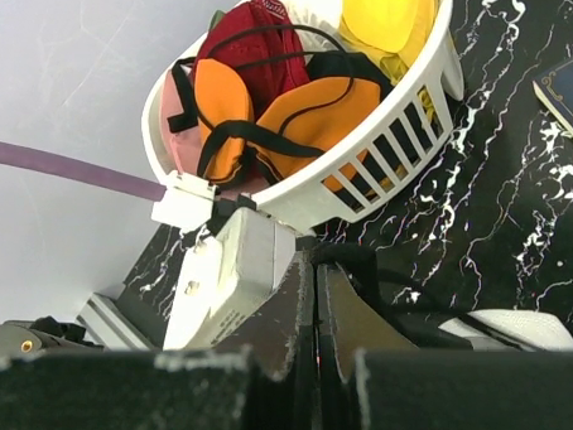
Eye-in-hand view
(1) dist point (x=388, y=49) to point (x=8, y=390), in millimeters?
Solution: 522 mm
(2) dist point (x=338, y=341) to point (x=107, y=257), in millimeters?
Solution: 801 mm
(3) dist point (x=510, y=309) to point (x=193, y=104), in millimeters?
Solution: 426 mm
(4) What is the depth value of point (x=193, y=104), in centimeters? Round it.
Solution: 61 cm
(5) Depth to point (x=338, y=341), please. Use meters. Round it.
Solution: 0.08 m
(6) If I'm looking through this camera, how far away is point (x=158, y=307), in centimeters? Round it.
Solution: 74 cm
